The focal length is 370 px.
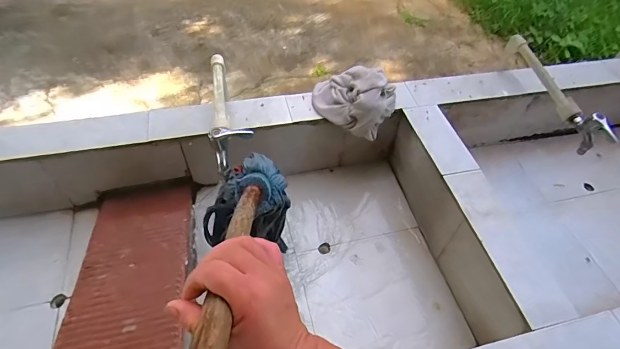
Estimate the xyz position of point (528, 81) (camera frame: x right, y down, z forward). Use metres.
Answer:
(0.514, -0.220, 0.866)

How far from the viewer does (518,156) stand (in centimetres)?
100.2

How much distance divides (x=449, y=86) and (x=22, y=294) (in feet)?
3.322

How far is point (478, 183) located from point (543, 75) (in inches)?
11.50

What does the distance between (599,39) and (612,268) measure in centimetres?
176.5

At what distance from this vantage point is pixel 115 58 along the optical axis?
2.283 meters

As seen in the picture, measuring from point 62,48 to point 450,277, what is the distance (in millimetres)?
2651

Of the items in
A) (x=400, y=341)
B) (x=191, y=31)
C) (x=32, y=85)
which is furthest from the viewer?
(x=191, y=31)

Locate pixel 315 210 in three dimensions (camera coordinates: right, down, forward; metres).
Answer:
(0.014, 0.084, 0.874)

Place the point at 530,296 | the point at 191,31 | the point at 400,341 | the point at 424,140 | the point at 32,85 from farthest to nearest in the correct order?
the point at 191,31 → the point at 32,85 → the point at 424,140 → the point at 400,341 → the point at 530,296

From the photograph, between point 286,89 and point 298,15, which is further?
point 298,15

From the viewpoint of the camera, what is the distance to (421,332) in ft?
2.260

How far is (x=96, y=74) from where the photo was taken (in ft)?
7.175

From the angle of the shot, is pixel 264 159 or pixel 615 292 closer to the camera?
pixel 264 159

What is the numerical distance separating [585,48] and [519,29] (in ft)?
1.446

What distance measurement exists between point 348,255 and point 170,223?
382 millimetres

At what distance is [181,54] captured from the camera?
7.708 ft

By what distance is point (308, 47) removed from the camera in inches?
94.67

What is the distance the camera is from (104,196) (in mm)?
834

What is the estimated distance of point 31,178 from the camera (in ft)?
2.487

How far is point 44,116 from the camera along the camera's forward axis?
195.3 cm

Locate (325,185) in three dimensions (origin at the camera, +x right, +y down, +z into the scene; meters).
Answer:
(0.038, 0.028, 0.916)

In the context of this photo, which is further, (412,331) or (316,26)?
(316,26)
